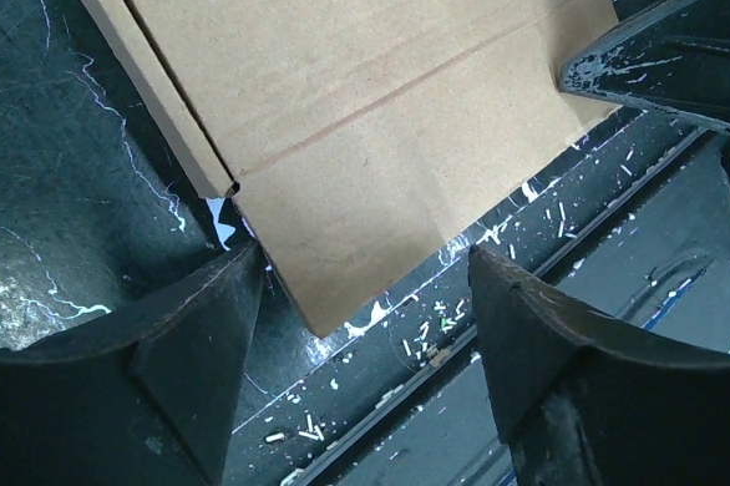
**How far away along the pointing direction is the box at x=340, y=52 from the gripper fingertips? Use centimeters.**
4.6 centimetres

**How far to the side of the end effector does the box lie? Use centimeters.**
Left: 0.7 centimetres

